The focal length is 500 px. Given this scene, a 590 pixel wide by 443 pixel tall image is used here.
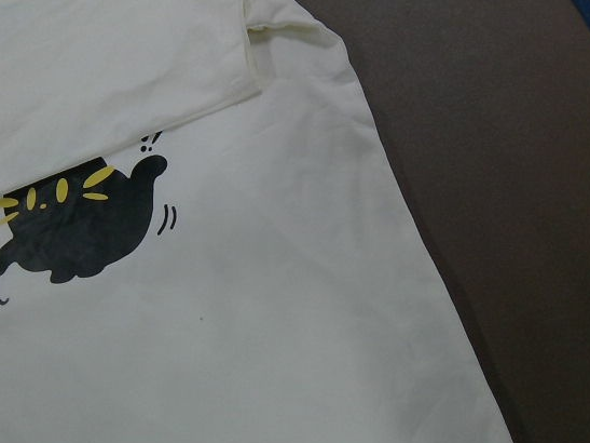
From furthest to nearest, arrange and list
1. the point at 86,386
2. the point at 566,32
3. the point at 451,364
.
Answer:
the point at 86,386
the point at 566,32
the point at 451,364

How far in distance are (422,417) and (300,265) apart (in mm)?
108

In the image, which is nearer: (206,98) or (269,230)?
(269,230)

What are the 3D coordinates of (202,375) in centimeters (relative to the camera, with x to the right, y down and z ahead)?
(-5.7, 9.5, 31.2)

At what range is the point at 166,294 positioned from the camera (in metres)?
0.334

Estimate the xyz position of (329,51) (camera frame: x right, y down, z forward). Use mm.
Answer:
(24, -118, 341)

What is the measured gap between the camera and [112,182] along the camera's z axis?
373 mm

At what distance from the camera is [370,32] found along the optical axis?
0.337 metres

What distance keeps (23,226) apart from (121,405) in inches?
6.54

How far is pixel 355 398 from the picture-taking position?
0.280m

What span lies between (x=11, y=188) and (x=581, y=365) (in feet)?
1.346

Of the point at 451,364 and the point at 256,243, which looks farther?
the point at 256,243

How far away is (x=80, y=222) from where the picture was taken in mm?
372

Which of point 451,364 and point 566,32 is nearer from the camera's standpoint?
point 451,364

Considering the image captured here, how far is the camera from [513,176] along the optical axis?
284 mm

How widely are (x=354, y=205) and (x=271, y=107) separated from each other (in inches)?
3.73

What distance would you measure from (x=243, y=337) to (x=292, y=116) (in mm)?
149

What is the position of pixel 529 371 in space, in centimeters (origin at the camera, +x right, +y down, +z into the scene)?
(12.0, 7.6, 25.8)

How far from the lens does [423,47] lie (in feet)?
1.056

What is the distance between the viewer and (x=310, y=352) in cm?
29.4

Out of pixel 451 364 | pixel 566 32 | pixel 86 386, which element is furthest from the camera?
pixel 86 386

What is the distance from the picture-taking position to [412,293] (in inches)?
11.16
